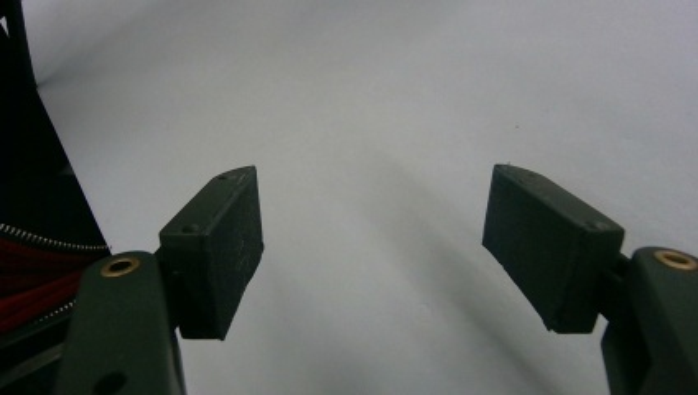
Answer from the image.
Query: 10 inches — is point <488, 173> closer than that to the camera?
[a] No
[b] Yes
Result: [b]
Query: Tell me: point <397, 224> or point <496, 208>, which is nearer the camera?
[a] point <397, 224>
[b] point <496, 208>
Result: [b]
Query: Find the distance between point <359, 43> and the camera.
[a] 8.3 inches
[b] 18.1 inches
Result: [a]
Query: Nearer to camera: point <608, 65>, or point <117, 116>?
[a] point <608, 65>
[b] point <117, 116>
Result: [a]
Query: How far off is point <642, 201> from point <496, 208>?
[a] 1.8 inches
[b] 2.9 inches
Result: [b]
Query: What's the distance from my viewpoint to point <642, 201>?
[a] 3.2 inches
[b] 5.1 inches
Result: [b]
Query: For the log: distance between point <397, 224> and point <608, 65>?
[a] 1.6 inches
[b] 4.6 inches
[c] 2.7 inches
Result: [b]
